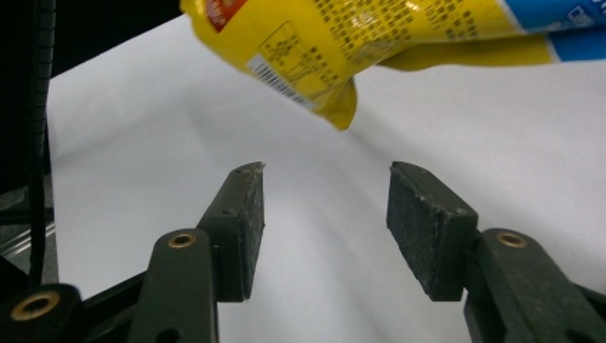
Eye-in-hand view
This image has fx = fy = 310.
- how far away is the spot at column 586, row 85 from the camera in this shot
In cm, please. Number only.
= 18.6
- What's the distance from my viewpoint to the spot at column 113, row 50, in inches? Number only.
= 14.0
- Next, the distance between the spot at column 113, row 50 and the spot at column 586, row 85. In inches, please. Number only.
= 17.0
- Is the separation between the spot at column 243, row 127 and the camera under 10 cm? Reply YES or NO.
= NO
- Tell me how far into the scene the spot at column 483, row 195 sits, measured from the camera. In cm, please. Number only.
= 15.9
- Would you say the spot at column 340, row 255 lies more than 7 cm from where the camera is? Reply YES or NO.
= YES
